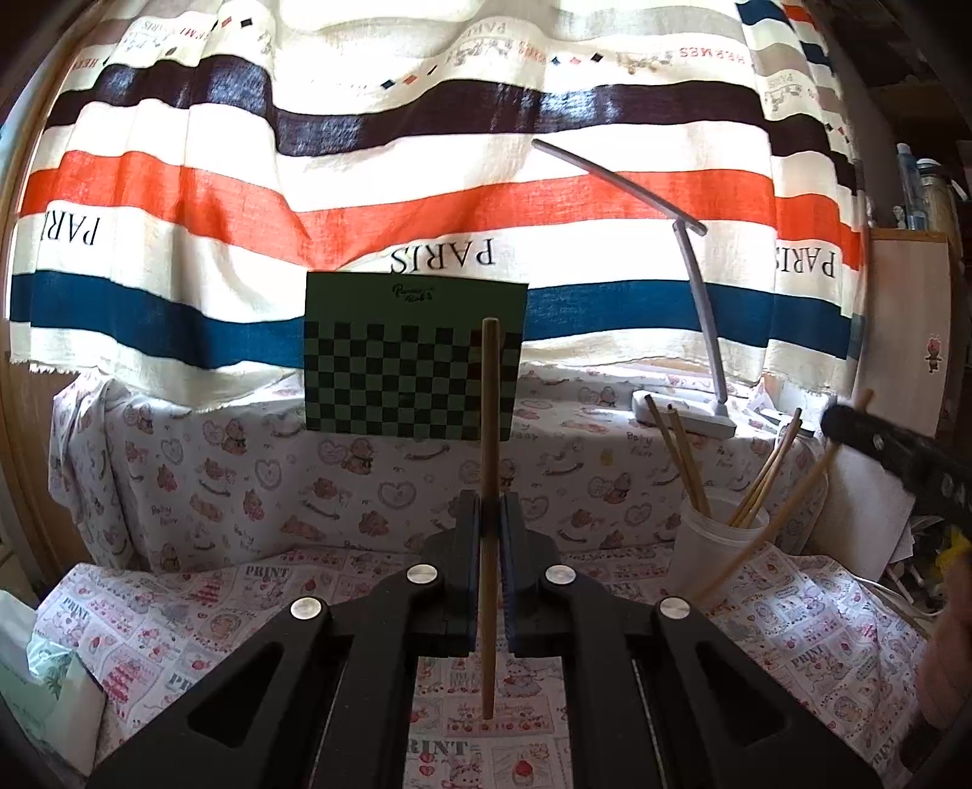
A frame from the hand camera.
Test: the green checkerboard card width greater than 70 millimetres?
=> Yes.
